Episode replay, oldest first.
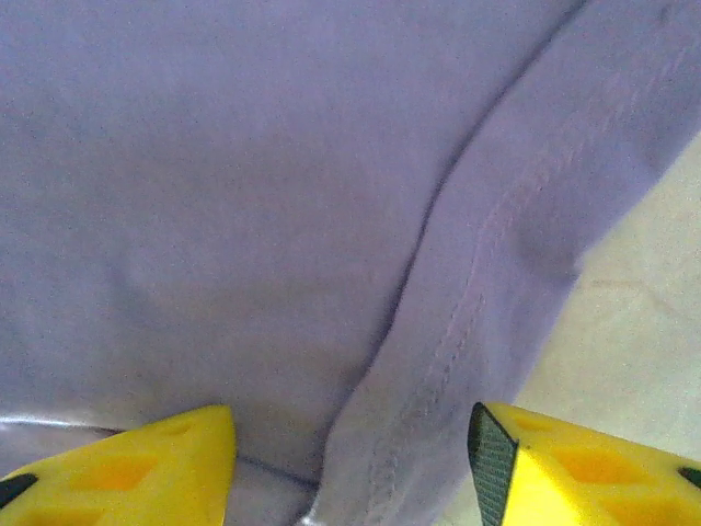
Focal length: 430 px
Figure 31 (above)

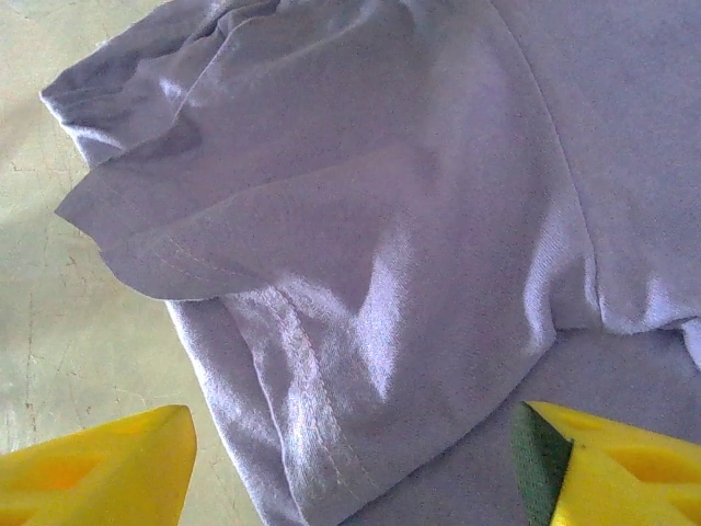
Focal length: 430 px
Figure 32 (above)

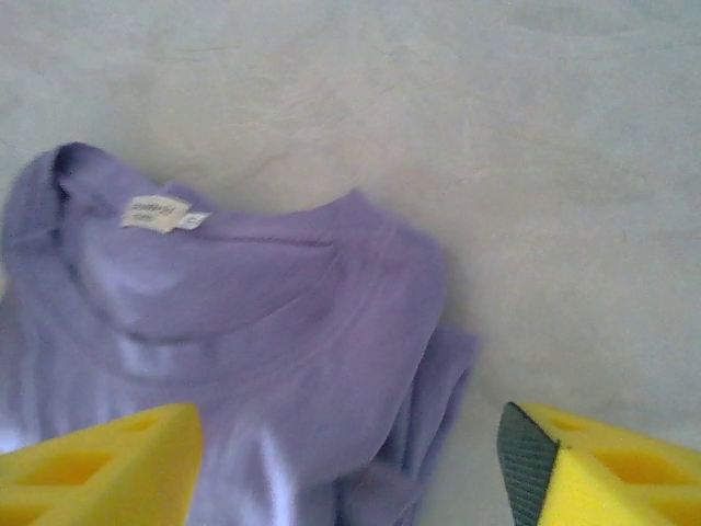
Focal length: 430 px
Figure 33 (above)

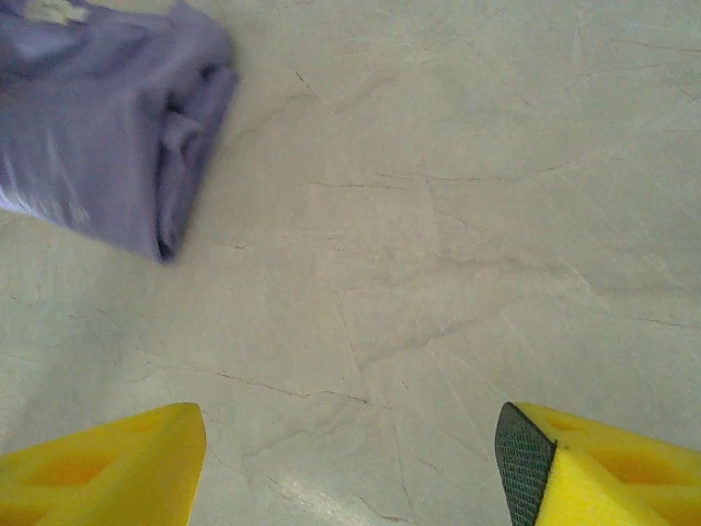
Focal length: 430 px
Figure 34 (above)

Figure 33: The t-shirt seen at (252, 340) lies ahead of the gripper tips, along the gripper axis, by sixty-eight millimetres.
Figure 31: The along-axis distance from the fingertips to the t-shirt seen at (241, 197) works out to fourteen millimetres.
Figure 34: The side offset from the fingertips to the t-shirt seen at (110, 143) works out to one hundred fifty-six millimetres left.
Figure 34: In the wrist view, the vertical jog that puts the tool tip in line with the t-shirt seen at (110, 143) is twenty-one millimetres up.
